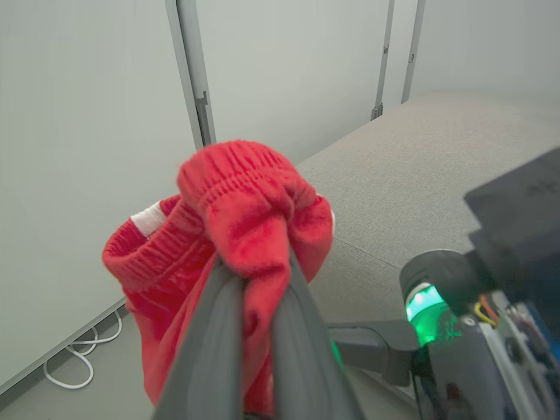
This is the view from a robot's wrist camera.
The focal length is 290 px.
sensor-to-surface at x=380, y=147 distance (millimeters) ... 689
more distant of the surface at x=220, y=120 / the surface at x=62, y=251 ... surface at x=220, y=120
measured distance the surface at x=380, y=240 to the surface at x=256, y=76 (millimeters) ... 616
